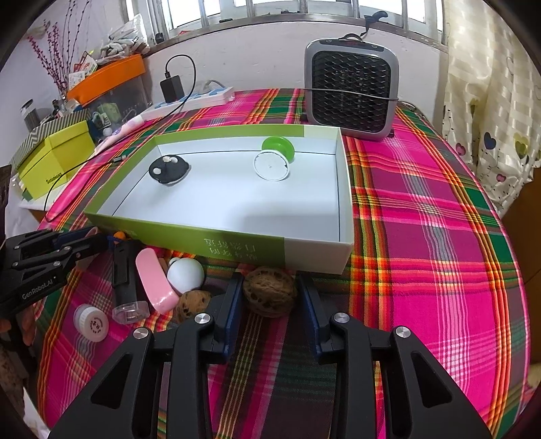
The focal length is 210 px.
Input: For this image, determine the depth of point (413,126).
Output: 279 millimetres
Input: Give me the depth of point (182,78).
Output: 489 millimetres
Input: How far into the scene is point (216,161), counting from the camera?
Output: 228 millimetres
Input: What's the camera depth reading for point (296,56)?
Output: 411 millimetres
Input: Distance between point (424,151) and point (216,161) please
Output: 285 millimetres
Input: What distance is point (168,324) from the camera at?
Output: 117 millimetres
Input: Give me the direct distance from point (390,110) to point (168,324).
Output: 301 millimetres
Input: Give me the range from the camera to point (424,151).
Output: 222 millimetres
